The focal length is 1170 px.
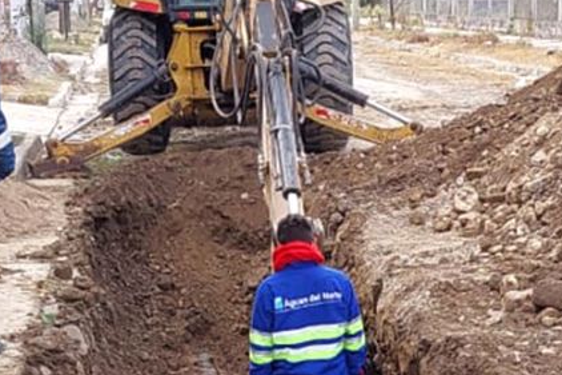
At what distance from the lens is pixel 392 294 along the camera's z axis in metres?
6.09

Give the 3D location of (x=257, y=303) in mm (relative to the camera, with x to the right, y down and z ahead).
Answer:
(-107, 536, 5404)

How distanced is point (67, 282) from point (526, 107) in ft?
12.3

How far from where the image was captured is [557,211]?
6399 mm

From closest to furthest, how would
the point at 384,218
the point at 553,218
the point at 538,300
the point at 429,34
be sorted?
the point at 538,300, the point at 553,218, the point at 384,218, the point at 429,34

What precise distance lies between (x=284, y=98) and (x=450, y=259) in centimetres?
130

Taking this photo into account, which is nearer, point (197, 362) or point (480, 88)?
point (197, 362)

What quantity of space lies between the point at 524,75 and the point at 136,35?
37.0 feet

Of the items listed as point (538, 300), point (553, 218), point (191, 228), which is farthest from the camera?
point (191, 228)

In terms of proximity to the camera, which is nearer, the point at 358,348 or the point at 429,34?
the point at 358,348

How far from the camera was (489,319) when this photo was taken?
17.5ft

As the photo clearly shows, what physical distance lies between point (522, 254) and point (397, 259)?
0.75 metres

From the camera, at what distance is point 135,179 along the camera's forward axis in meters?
9.96

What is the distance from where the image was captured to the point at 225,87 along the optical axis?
8892 millimetres

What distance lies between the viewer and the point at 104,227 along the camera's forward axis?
910 cm

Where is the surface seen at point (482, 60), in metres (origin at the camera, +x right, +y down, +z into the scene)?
(4.21, -2.64, 24.31)

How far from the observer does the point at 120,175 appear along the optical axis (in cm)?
1006

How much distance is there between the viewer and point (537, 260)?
5.92 metres

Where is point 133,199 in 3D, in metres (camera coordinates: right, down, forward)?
(-1.21, 0.10, 9.61)

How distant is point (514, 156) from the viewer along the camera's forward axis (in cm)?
772

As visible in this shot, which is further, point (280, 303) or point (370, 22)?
point (370, 22)

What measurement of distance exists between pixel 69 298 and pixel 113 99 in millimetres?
3598

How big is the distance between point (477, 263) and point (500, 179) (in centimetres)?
145
